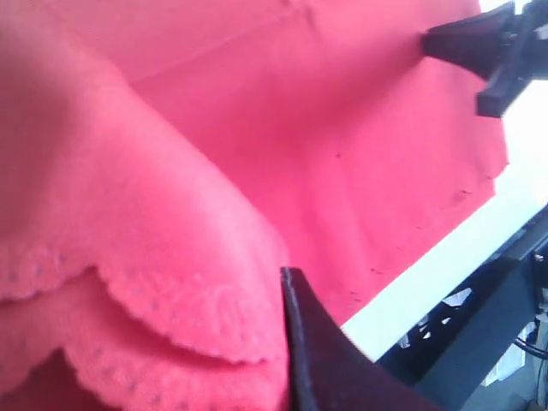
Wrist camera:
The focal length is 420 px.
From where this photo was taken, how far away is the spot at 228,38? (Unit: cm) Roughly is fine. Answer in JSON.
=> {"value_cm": 29}
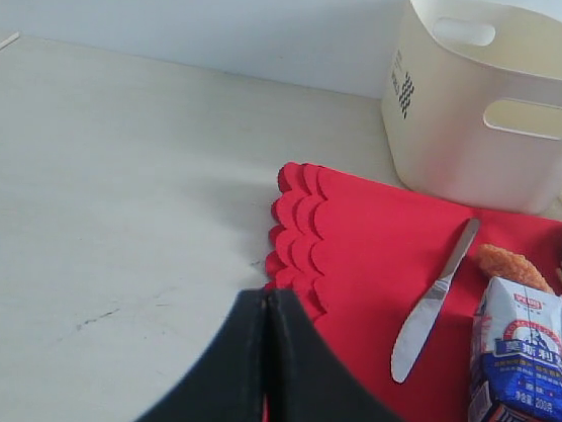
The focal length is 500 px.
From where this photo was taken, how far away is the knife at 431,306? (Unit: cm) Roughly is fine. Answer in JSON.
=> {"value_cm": 37}
